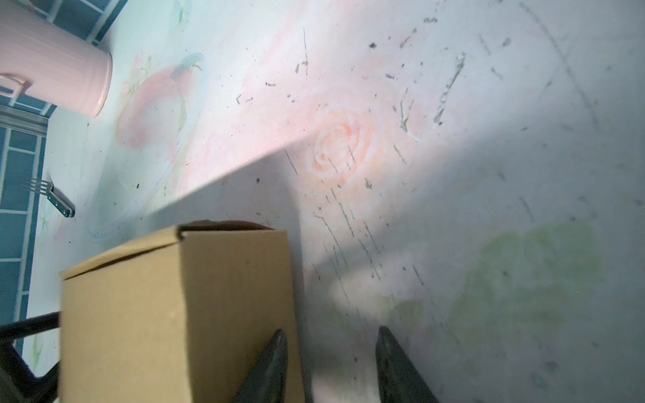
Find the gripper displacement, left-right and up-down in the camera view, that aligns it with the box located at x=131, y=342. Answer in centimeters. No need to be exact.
left 8 and down 0

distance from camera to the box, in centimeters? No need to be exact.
10

